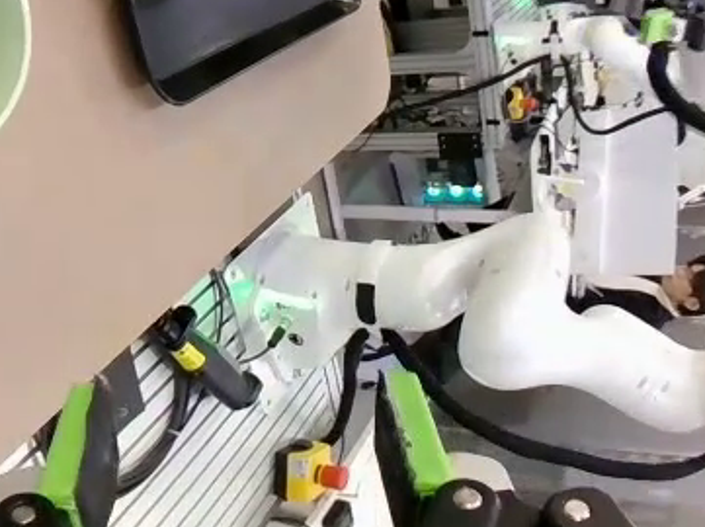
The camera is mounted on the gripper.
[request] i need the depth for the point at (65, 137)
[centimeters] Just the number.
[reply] 45.4
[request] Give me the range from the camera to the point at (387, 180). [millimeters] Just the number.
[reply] 3261
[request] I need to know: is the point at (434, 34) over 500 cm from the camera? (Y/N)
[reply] N
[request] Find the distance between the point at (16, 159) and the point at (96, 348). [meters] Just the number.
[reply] 0.154
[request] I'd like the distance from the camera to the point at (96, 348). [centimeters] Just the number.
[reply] 49.5
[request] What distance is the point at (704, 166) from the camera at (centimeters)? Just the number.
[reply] 455.9
